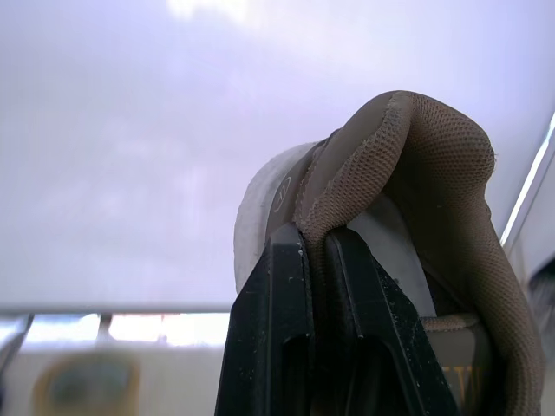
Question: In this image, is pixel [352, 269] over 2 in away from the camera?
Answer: yes

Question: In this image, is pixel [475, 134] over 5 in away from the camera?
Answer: no

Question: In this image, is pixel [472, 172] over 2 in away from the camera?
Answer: yes

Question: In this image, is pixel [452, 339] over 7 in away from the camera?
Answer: no

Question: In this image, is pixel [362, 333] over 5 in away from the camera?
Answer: no

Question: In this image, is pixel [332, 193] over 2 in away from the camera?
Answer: yes

